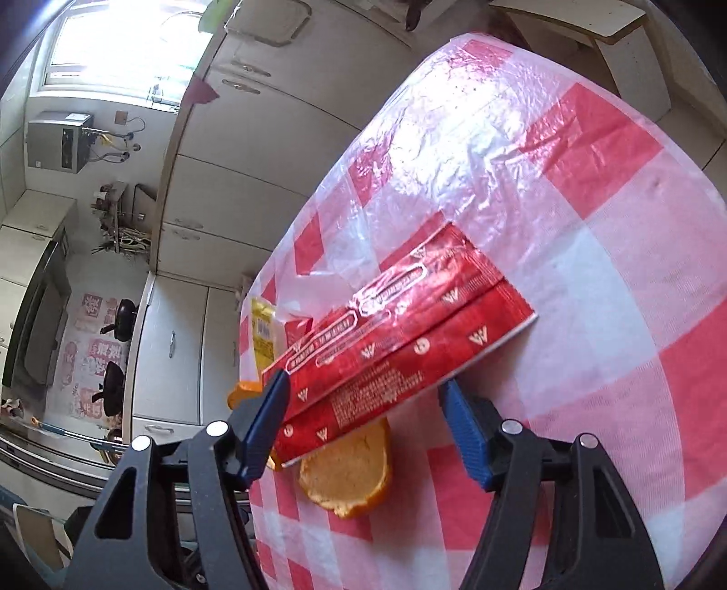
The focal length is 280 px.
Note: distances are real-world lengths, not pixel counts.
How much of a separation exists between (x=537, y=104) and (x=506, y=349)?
0.461 feet

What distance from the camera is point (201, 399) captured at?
114.4cm

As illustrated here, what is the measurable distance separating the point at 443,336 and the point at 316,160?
3.592 ft

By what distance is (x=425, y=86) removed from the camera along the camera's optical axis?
0.616 ft

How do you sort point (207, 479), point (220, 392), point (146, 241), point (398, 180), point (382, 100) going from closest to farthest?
1. point (207, 479)
2. point (398, 180)
3. point (382, 100)
4. point (220, 392)
5. point (146, 241)

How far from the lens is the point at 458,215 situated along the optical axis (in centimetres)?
14.8

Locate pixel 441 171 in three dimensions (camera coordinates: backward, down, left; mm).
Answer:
(-163, -87, -51)

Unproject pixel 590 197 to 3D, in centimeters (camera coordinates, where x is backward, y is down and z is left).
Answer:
(-8.5, -4.7, -10.0)

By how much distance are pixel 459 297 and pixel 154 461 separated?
125mm

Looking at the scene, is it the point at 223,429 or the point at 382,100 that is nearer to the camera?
the point at 223,429

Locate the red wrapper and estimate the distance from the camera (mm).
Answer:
[400, 341], 119 mm

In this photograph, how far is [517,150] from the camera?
11.8cm

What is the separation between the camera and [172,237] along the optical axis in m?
1.137

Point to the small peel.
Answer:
(350, 472)

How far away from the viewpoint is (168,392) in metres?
1.040

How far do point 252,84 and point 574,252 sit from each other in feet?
3.365

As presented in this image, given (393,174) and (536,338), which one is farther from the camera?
(393,174)

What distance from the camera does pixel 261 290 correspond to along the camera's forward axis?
403 millimetres

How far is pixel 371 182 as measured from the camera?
0.741 feet
